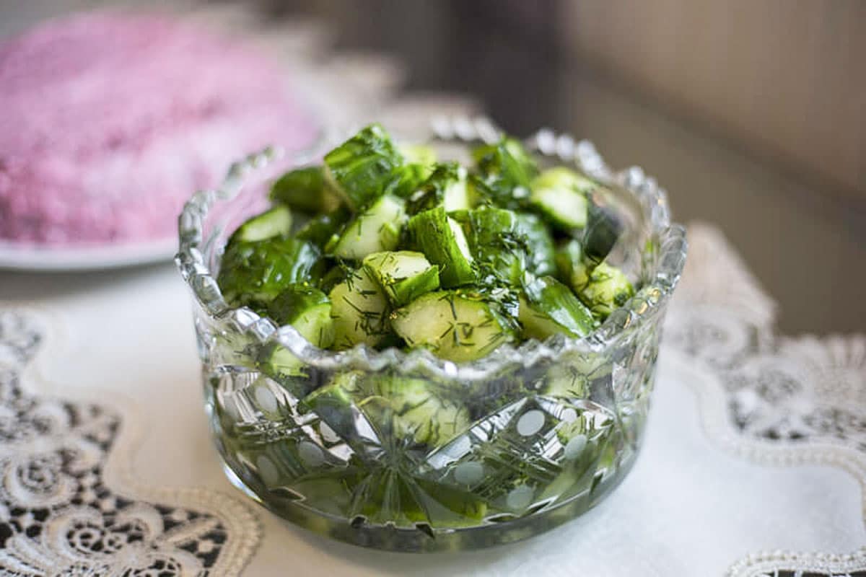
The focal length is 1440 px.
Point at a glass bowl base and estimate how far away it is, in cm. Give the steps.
Position in the image: (423, 529)
Edge pixels: (233, 485), (620, 481)
Size in the image = √((620 - 233)² + (485 - 481)²) = 387 px
True size ≈ 12.8 cm
Distance from the camera = focal length × true size / size in the image = 1440 × 12.8 / 387 = 47.6 cm
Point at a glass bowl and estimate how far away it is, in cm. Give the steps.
Position in the image: (436, 407)
Edge pixels: (207, 399), (654, 372)
Size in the image = √((654 - 207)² + (399 - 372)²) = 448 px
True size ≈ 14.3 cm
Distance from the camera = focal length × true size / size in the image = 1440 × 14.3 / 448 = 46.0 cm
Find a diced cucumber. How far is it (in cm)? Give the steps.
Position in the image: (452, 325)
Edge pixels: (391, 317), (512, 334)
Size in the image = √((512 - 391)² + (334 - 317)²) = 122 px
True size ≈ 3.9 cm
Distance from the camera = focal length × true size / size in the image = 1440 × 3.9 / 122 = 46.0 cm
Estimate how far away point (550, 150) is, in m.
0.594
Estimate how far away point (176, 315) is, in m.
0.633
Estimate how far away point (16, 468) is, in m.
0.530
